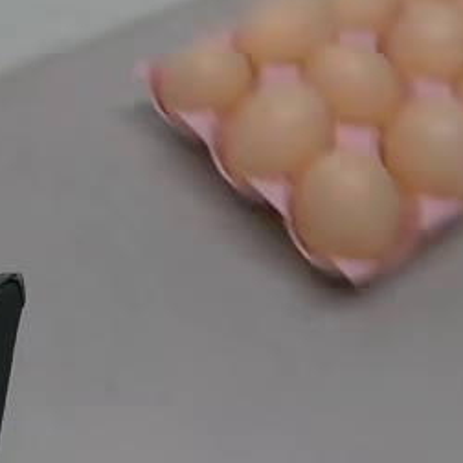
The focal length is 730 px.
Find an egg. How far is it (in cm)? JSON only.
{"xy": [346, 203], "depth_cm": 25.2}
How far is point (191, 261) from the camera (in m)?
0.26
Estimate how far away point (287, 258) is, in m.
0.26
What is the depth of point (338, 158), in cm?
25.9
